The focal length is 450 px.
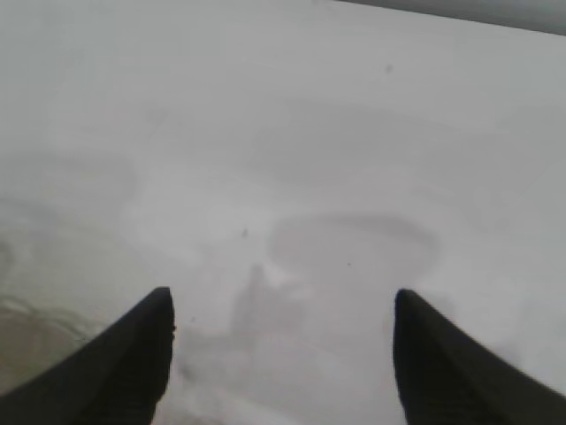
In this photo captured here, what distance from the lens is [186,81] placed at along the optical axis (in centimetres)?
25.9

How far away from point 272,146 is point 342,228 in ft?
0.191

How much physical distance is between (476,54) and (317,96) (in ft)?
0.279

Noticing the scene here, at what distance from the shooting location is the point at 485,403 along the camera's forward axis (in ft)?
0.239

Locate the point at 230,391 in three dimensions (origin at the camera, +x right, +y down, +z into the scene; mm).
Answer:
(-27, 92, 223)

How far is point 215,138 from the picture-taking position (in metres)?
0.250

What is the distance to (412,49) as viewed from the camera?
24.4 cm

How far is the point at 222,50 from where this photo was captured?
26.0cm

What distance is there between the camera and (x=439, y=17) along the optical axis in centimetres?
24.6

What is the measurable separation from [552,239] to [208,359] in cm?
17.6

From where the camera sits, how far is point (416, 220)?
0.226 meters

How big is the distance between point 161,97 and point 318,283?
0.137 meters

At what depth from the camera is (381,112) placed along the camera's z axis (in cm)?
23.9

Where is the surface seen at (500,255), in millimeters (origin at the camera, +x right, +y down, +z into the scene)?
(102, 25, 218)

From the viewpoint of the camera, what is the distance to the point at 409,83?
9.46 inches

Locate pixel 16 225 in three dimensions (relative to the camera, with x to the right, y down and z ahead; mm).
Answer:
(-151, 12, 256)

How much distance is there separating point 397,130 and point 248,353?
0.446 feet

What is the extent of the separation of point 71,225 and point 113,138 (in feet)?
0.175
